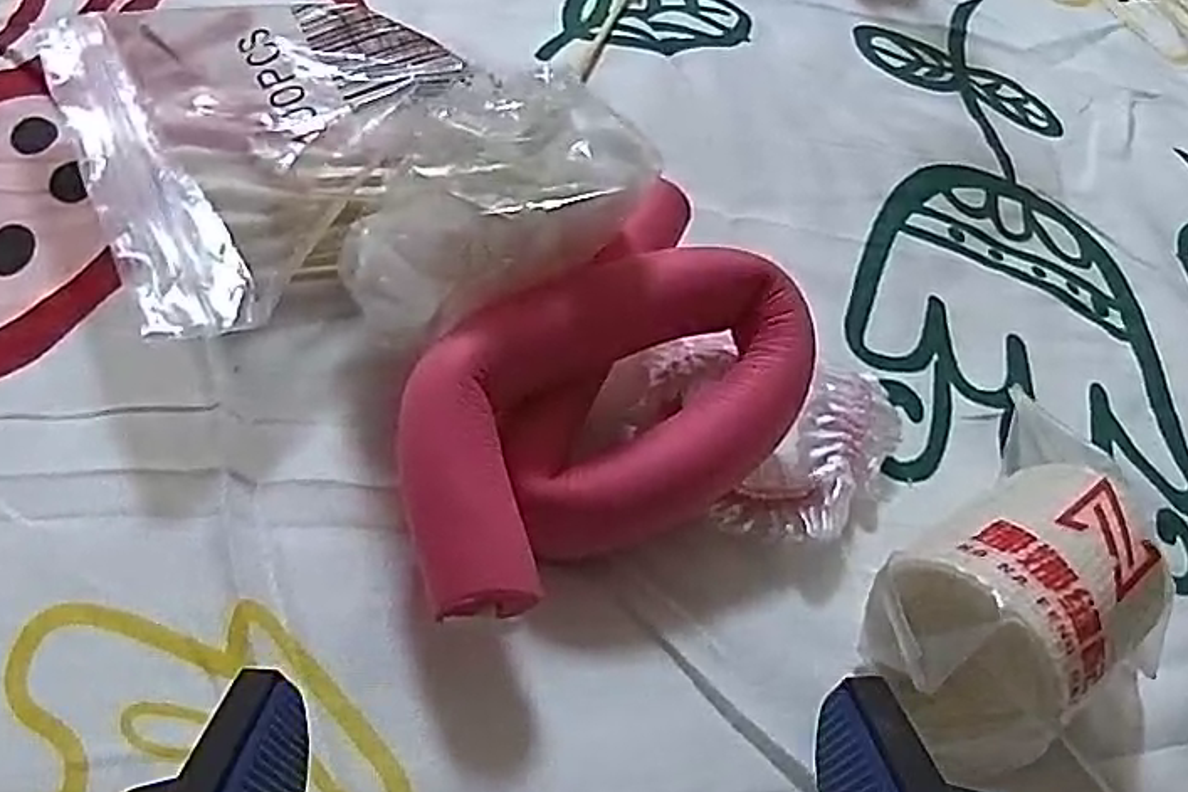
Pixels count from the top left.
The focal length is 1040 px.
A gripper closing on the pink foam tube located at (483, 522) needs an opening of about 0.040 metres.
